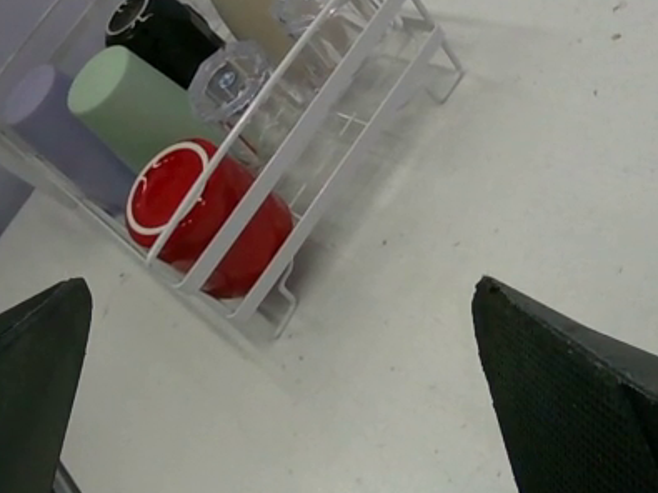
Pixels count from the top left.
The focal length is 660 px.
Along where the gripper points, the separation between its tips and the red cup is 20.2 centimetres.
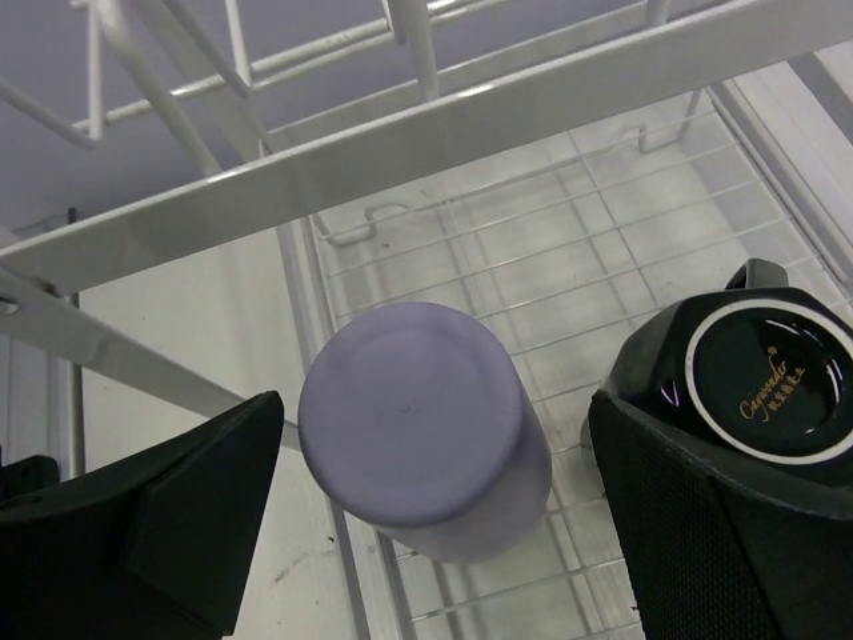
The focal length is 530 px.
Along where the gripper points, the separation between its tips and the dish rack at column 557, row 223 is 19.1 centimetres.
